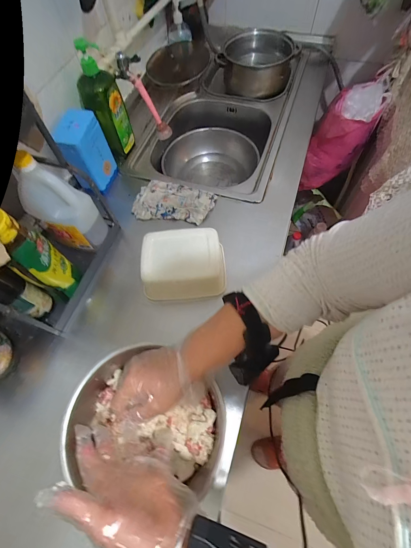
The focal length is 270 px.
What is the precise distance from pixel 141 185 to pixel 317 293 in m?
0.621

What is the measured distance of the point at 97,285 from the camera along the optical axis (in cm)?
72.8

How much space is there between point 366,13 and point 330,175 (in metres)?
0.531

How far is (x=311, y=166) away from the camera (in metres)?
1.123

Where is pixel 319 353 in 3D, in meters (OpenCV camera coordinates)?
(0.166, 0.116, 0.395)

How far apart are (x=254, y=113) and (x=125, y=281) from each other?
2.334 ft

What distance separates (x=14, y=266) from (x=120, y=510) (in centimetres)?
40.3

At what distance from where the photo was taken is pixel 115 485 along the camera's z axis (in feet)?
0.984

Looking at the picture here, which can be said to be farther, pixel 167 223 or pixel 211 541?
pixel 167 223

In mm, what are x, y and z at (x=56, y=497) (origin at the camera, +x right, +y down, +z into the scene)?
(-137, 206, 248)

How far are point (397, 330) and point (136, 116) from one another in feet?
3.033

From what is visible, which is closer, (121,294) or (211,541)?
(211,541)

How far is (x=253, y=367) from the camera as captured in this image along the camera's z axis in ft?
1.190

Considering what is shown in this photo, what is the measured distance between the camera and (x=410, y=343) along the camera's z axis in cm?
18.6

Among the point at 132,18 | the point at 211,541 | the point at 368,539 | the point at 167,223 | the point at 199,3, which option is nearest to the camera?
the point at 368,539

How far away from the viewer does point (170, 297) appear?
59.8 centimetres

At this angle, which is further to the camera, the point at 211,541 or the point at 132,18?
the point at 132,18

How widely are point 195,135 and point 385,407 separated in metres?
1.025

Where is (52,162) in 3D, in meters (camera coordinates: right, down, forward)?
(-0.311, -0.227, 0.551)

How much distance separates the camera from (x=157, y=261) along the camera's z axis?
565mm

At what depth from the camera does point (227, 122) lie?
39.46 inches

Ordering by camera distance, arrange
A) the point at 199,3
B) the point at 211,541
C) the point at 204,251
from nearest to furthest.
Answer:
the point at 211,541, the point at 204,251, the point at 199,3

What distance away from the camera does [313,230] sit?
1346mm
